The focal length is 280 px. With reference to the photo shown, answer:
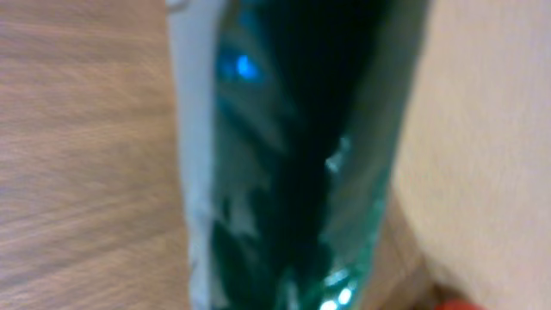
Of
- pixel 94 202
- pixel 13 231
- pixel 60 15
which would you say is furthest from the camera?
pixel 60 15

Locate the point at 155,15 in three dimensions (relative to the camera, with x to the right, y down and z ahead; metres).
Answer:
(-0.095, -0.112, 0.225)

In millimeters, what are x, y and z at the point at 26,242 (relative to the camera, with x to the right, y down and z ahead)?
(-125, 45, 140)

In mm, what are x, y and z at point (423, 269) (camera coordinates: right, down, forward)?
(169, 129, 311)

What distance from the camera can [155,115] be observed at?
19.9 cm

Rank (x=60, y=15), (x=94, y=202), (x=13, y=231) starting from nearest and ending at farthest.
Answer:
(x=13, y=231), (x=94, y=202), (x=60, y=15)

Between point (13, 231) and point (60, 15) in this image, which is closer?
point (13, 231)

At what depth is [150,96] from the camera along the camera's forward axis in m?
0.201

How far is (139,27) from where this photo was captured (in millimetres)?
214

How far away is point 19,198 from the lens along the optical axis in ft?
0.473

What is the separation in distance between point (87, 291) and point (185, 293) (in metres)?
0.053

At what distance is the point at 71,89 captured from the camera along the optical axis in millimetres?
175

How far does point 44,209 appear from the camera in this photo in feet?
0.487

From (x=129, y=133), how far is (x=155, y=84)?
4.4 cm

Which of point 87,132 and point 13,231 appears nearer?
point 13,231

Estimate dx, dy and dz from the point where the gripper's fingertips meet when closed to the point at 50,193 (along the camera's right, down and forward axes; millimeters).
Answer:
(-122, -13, 57)

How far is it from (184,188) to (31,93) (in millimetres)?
105

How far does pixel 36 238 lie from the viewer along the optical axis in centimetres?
14.3

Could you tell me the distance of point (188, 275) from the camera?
0.177 meters

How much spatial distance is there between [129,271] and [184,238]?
3.6cm

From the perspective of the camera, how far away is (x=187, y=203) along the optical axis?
19.0cm

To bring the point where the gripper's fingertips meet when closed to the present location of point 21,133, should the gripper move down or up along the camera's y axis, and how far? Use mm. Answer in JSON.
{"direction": "up", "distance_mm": 47}

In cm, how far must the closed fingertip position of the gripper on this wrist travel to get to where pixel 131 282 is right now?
11.1

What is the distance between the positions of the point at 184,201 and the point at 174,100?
0.252 feet

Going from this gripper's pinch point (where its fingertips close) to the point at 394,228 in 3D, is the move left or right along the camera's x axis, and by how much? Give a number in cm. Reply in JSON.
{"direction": "right", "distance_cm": 13.2}

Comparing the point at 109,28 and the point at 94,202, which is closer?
the point at 94,202

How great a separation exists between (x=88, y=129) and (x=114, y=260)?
8.1cm
